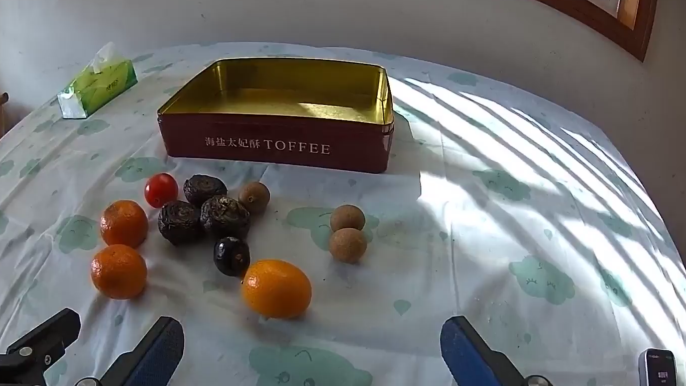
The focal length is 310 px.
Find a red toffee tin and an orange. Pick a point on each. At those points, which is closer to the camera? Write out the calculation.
Red toffee tin: pixel (274, 147), depth ≈ 27.8 cm
Orange: pixel (275, 288), depth ≈ 16.9 cm
Compare the depths: 16.9 < 27.8
Closer to the camera: orange
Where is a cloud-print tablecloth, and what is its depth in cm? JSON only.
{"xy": [490, 240], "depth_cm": 23.0}
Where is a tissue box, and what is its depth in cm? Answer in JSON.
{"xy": [98, 87], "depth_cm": 38.3}
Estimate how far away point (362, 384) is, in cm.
15.8
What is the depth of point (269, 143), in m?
0.276
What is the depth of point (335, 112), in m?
0.365
